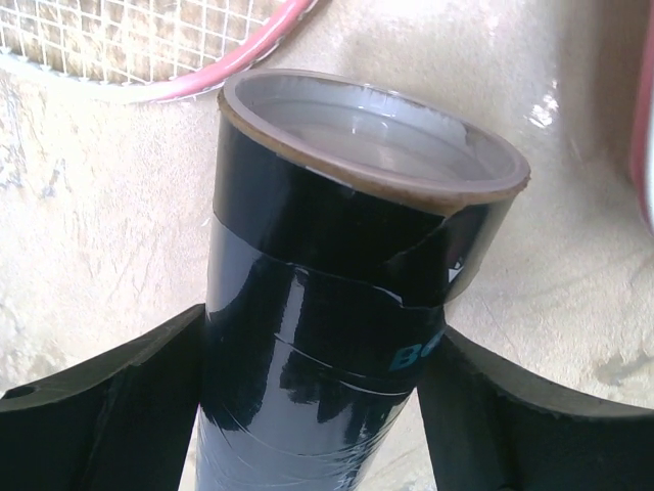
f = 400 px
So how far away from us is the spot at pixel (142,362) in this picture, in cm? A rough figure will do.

9

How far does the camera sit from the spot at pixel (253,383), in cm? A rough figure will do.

9

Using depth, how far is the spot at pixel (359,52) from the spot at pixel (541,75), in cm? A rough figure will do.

6

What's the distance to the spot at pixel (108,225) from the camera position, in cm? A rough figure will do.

19

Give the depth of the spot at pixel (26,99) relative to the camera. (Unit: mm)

172

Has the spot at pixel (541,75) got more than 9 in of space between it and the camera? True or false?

false

